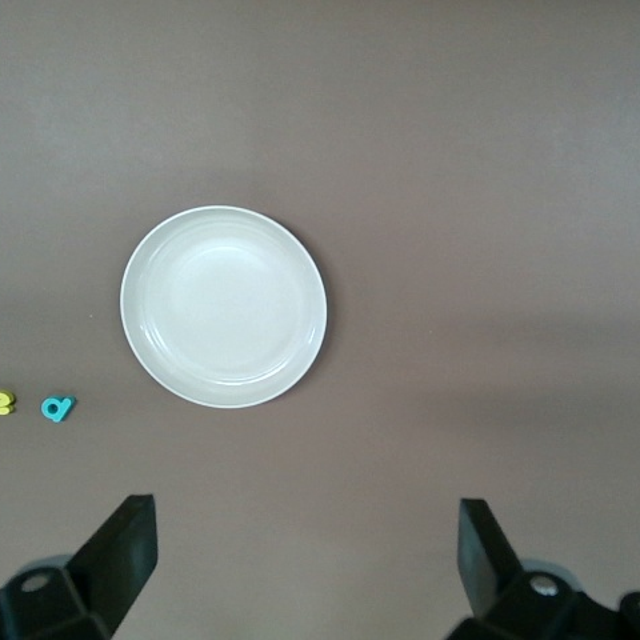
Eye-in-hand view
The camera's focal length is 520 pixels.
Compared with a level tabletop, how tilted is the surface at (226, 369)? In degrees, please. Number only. 3
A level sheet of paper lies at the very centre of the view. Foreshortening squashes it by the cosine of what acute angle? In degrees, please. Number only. 13
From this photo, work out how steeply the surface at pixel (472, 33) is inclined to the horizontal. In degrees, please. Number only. 0
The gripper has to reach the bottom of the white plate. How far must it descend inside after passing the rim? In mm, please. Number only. 19
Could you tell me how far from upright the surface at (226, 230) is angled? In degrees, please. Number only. 68
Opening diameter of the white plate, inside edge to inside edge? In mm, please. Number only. 187
